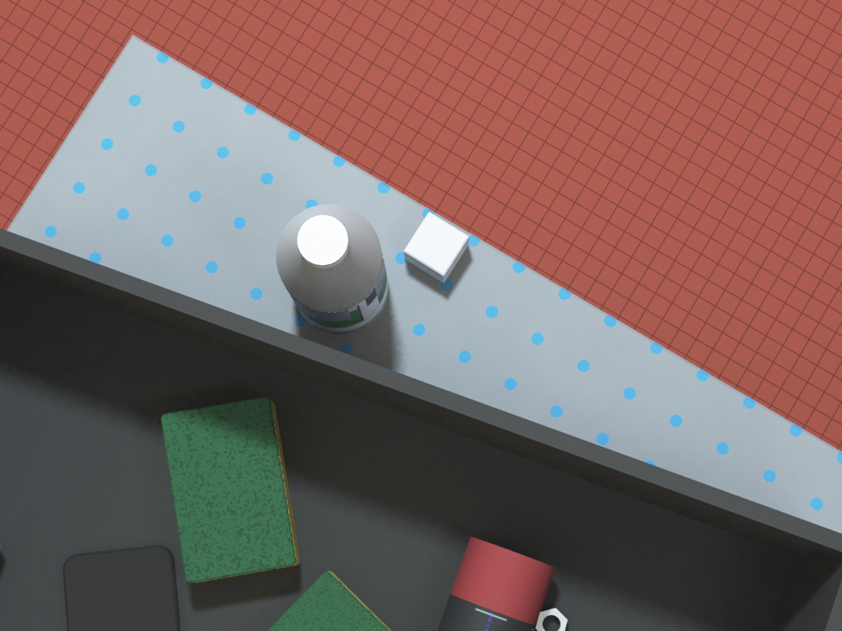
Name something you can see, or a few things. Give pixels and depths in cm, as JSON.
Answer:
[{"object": "nut", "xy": [551, 612], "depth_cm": 118.2}, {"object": "block", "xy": [436, 247], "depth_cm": 119.9}]

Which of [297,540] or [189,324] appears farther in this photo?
[297,540]

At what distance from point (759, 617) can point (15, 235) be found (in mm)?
553

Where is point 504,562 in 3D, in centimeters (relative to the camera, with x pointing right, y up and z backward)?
(5.4, -16.0, -113.8)

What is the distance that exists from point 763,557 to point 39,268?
520 millimetres

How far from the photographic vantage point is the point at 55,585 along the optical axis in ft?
3.935

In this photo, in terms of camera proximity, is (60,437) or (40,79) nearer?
(60,437)

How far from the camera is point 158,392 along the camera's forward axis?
1.217 m

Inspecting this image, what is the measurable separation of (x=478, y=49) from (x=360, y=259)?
1169 mm

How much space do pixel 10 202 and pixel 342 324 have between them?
3.677 ft

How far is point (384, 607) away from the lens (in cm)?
119.4

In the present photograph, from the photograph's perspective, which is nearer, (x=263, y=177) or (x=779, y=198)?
(x=263, y=177)

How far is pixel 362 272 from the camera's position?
1088 mm

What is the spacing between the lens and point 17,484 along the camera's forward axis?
1210mm

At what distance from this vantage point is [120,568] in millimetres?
1192

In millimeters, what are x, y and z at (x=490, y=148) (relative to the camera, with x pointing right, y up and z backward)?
(87, 208, -2189)

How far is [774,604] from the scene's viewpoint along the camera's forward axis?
1.190 meters

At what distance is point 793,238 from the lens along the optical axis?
2167mm
